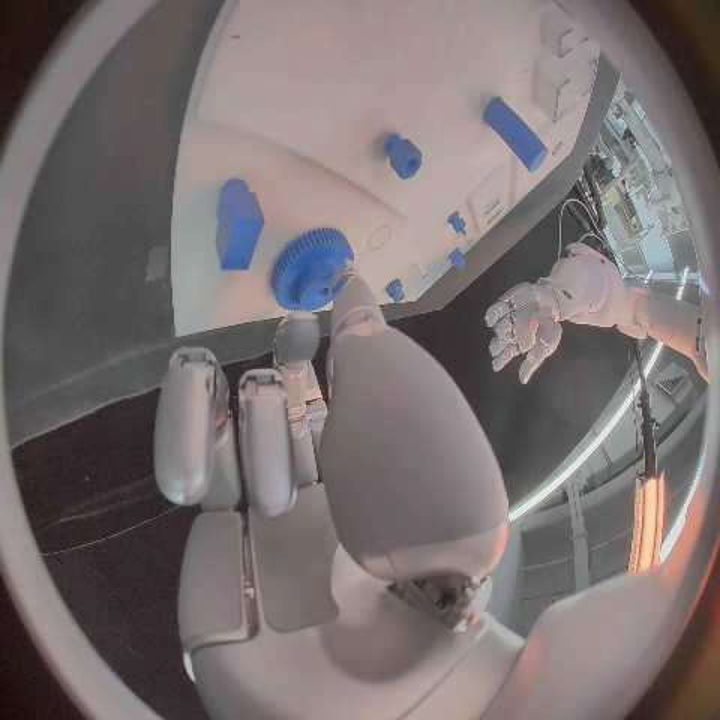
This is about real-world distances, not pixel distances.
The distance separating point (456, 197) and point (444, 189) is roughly 1.5 inches.
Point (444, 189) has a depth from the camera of 5.3 inches.
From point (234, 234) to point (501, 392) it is 44.6 inches.
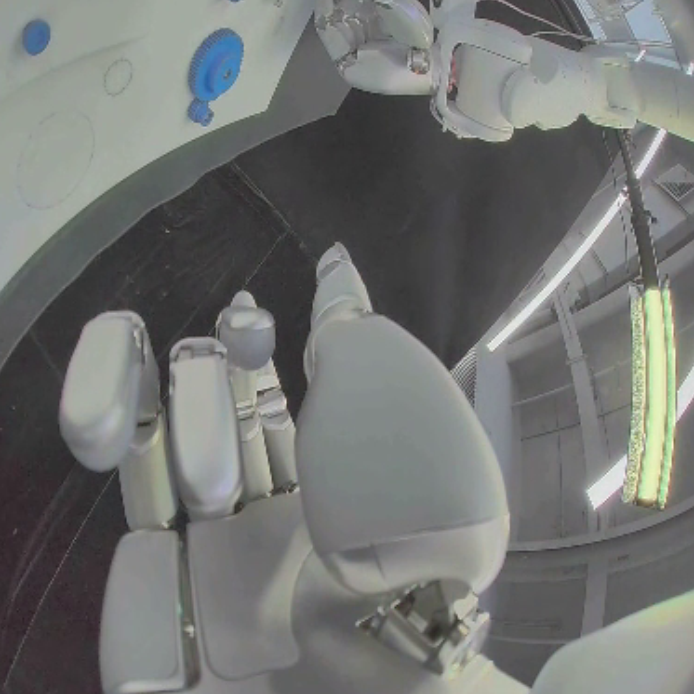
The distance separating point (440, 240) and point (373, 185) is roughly 13.2 inches.
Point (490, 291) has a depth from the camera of 43.0 inches.
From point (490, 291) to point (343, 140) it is 33.3 inches.
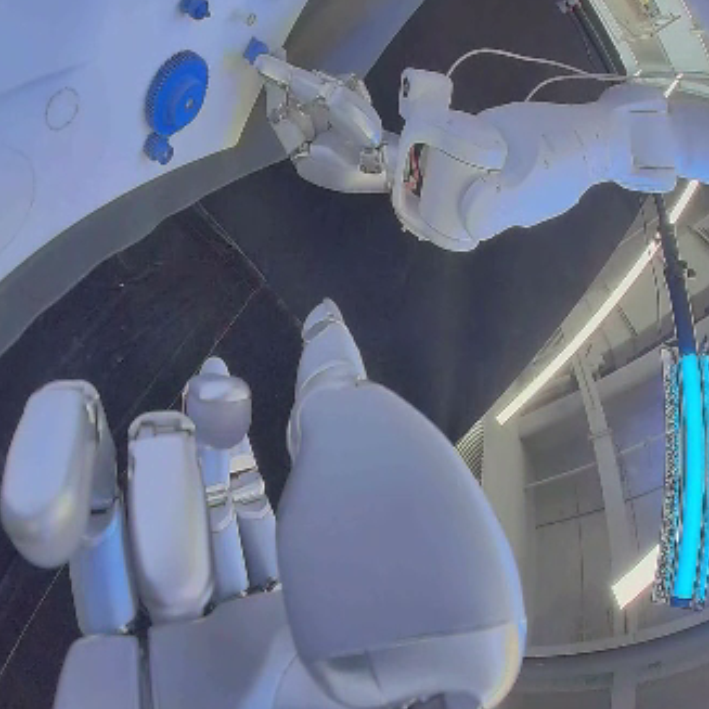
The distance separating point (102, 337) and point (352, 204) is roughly 31.3 inches.
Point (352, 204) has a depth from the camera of 35.7 inches.
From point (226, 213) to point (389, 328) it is 25.1 inches.
